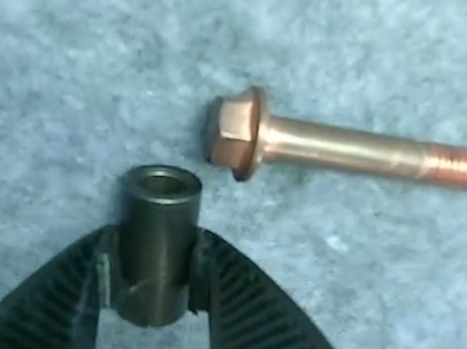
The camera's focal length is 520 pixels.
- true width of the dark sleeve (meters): 0.016
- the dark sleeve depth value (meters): 0.107
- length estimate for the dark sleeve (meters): 0.036
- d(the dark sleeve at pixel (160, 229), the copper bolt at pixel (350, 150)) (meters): 0.043
